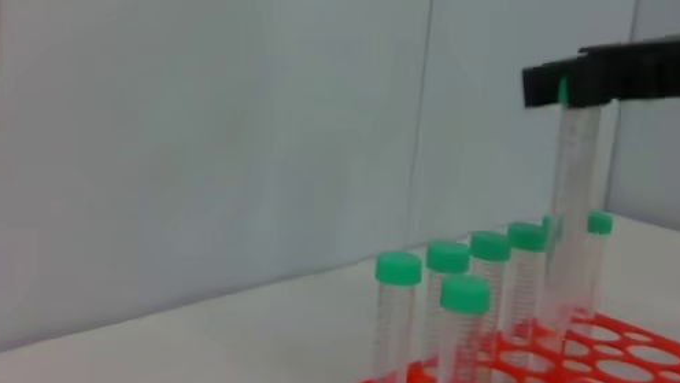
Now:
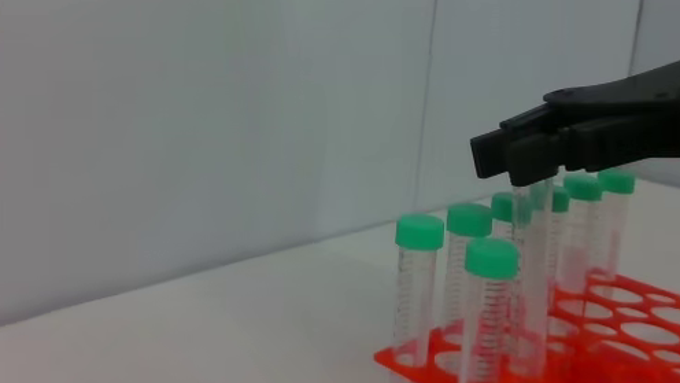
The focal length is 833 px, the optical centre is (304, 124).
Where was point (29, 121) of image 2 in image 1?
[30, 153]
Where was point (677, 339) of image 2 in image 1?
[651, 377]
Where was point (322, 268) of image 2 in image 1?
[312, 300]
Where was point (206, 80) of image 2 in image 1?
[202, 115]
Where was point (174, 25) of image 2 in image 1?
[173, 62]
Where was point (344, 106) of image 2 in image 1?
[337, 142]
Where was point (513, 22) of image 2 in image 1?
[504, 63]
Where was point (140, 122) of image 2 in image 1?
[137, 156]
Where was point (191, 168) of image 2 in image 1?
[186, 200]
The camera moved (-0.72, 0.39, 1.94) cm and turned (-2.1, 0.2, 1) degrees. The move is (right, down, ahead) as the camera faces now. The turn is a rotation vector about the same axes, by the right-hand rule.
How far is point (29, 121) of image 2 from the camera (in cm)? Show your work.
Match in image 1: (30, 153)
Lens distortion: small
With the camera's turn undone = (30, 153) rotated by (2.1, -0.2, -1) degrees = (27, 127)
Shift in y = 127 - 121 = 6 px, too small to triangulate
Depth ≈ 49.0 cm
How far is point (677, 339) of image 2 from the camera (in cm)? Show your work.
Match in image 1: (651, 377)
Lens distortion: small
With the camera's turn undone = (651, 377) rotated by (2.1, -0.2, -1) degrees = (648, 338)
Shift in x = 648 - 677 = -29 px
Pixels from centre = 648 - 304 = 344 px
Depth = (focal length * move right - pixels from centre * move ahead) / shift = (833 * (-0.72) - 344 * 1.94) / (-29) = (-599.76 - 667.36) / (-29) = -1267.12 / (-29) = 43.7 cm
